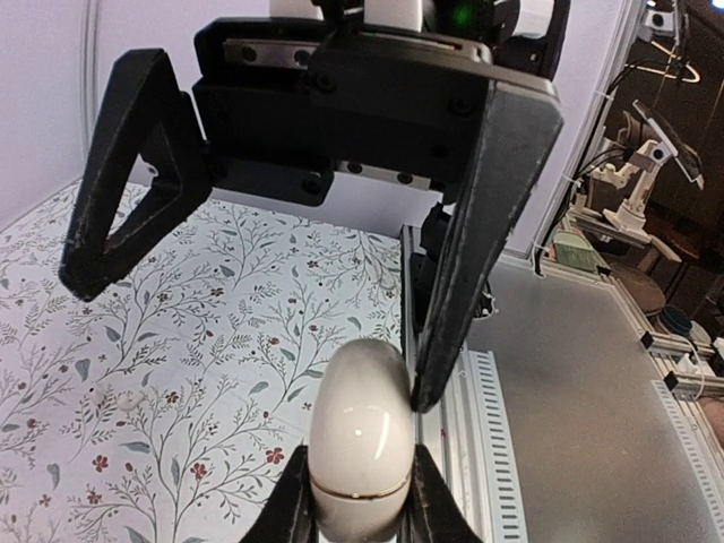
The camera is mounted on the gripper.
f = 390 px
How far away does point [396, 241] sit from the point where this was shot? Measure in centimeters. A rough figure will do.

Roughly 72 centimeters.

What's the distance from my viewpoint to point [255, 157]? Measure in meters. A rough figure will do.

Roughly 0.14 meters.

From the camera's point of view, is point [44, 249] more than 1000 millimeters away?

Nope.

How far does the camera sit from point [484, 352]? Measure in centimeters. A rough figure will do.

Roughly 51 centimeters.

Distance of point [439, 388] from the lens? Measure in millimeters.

Roughly 78 millimeters.

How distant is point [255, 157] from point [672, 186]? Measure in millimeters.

Roughly 4539 millimeters.

